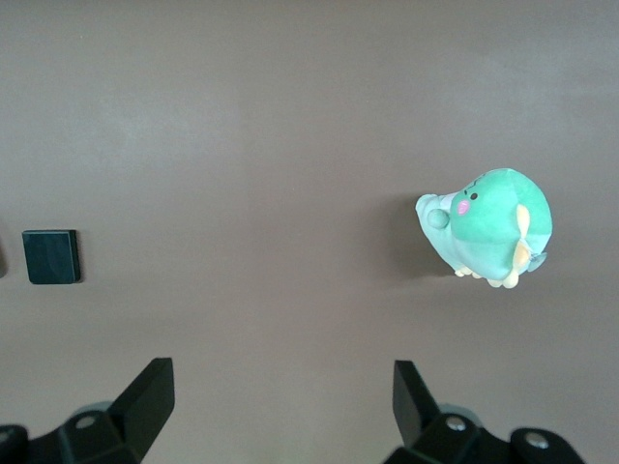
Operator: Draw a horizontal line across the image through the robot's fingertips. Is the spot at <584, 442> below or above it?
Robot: below
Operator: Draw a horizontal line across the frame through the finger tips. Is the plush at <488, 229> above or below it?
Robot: above
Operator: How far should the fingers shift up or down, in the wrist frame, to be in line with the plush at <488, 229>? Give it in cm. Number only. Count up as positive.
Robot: 4
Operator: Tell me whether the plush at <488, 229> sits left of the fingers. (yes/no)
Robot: no
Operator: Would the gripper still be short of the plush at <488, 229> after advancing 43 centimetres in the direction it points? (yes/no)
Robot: no
